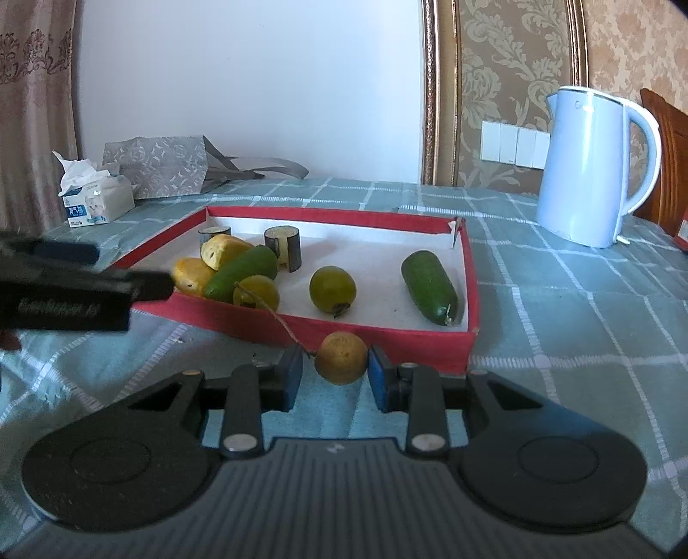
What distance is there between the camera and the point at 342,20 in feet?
2.01

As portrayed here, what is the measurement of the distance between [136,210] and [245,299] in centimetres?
47.7

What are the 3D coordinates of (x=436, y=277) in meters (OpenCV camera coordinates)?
(0.075, 0.004, 0.229)

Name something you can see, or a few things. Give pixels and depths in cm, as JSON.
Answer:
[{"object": "tissue pack", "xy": [97, 200], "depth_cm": 45.4}, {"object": "pale blue kettle", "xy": [589, 168], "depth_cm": 33.0}, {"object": "small brown round fruit", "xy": [342, 363], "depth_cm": 13.0}, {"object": "grey patterned bag", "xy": [159, 166], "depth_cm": 55.1}]

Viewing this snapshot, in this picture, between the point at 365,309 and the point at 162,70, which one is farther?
the point at 162,70

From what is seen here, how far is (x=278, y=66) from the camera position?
2.284 ft

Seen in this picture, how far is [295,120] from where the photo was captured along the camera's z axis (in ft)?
2.49

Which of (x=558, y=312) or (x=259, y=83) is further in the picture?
(x=259, y=83)

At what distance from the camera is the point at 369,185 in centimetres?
59.9

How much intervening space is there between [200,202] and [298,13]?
0.56 meters

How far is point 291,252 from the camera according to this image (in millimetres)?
292

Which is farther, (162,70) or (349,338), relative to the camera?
(162,70)

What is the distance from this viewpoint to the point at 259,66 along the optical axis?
702mm

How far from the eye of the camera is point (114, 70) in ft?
2.46

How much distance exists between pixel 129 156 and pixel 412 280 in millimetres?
627

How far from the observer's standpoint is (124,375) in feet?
0.59

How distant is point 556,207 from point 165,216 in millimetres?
619

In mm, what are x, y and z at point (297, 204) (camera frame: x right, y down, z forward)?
(-57, -106, 492)
